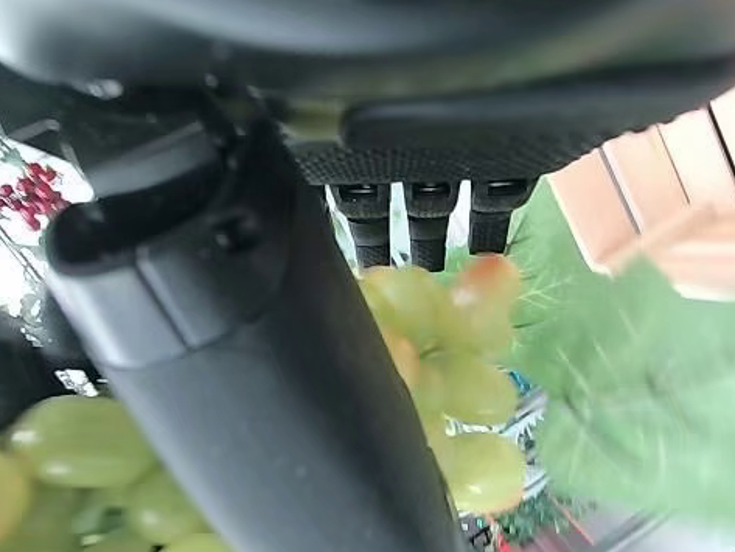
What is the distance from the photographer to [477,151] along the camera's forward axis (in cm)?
7.3

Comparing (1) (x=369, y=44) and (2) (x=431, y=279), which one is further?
(2) (x=431, y=279)

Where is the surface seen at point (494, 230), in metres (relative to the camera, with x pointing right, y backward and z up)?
(0.037, -0.139, 0.013)

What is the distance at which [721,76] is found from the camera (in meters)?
0.058

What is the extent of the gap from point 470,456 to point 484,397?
1.8 cm

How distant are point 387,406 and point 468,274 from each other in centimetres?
7.6

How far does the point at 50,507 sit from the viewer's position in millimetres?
114

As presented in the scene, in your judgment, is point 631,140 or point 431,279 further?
point 631,140

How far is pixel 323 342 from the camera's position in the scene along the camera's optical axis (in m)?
0.065

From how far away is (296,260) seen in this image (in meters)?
0.063

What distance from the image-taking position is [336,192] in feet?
0.354

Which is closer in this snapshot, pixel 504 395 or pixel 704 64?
pixel 704 64

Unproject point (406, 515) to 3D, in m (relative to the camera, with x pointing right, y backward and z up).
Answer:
(0.007, -0.076, -0.041)

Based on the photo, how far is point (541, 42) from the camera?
51mm

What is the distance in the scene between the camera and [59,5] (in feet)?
0.165

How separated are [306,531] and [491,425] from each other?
70 millimetres

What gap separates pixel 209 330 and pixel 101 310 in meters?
0.014
